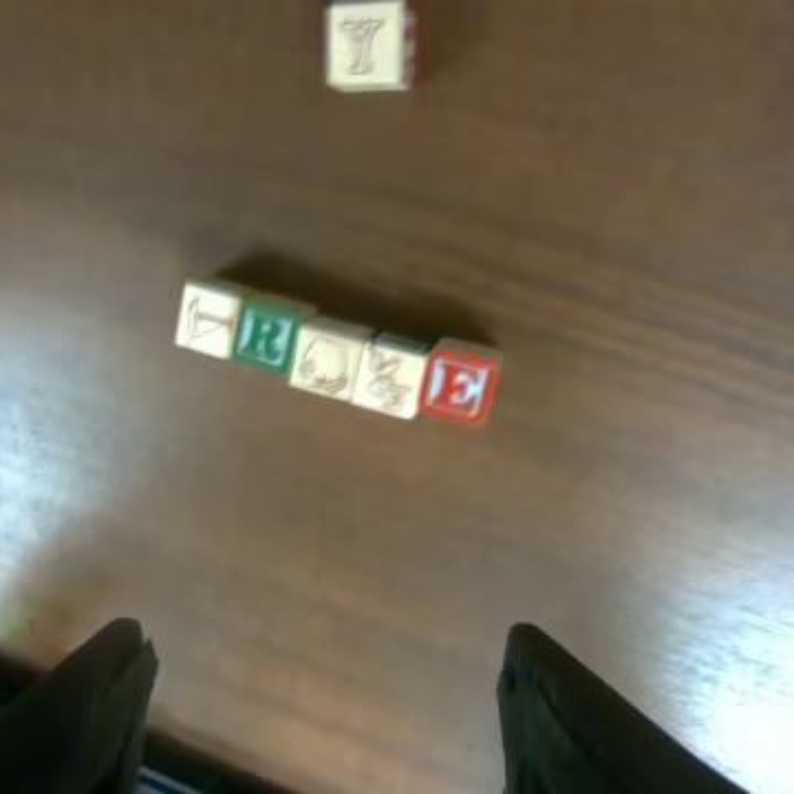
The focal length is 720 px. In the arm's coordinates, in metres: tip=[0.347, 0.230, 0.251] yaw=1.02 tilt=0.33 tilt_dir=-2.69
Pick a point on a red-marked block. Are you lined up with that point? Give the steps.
Red-marked block: pixel (466, 365)
Going straight down, the gripper lands at: (472, 341)
Gap right in the picture ≈ -0.001 m
Gap up in the picture ≈ -0.008 m
Picture right, in the arm's axes = (cos(yaw), sin(yaw)) = (cos(1.02), sin(1.02)) = (0.523, 0.852)
Picture up, in the arm's axes = (-sin(yaw), cos(yaw)) = (-0.852, 0.523)
Move = gap right · picture right + gap up · picture up = -0.001 · (0.523, 0.852) + (-0.008) · (-0.852, 0.523) = (0.006, -0.005) m
New position = tip + move = (0.347, 0.230) + (0.006, -0.005) = (0.353, 0.225) m
Distance to move = √(0.006² + (-0.005)²) = 0.008 m
Lined up (within 0.02 m)? 0.008 < 0.02, so yes
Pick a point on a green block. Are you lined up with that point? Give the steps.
Green block: pixel (270, 320)
Going straight down, the gripper lands at: (472, 341)
Gap right in the picture ≈ -0.091 m
Gap up in the picture ≈ 0.007 m
Picture right, in the arm's axes = (cos(yaw), sin(yaw)) = (cos(1.02), sin(1.02)) = (0.523, 0.852)
Picture up, in the arm's axes = (-sin(yaw), cos(yaw)) = (-0.852, 0.523)
Move = gap right · picture right + gap up · picture up = -0.091 · (0.523, 0.852) + 0.007 · (-0.852, 0.523) = (-0.054, -0.074) m
New position = tip + move = (0.347, 0.230) + (-0.054, -0.074) = (0.293, 0.156) m
Distance to move = √((-0.054)² + (-0.074)²) = 0.092 m
Lined up (within 0.02 m)? 0.092 ≥ 0.02, so no
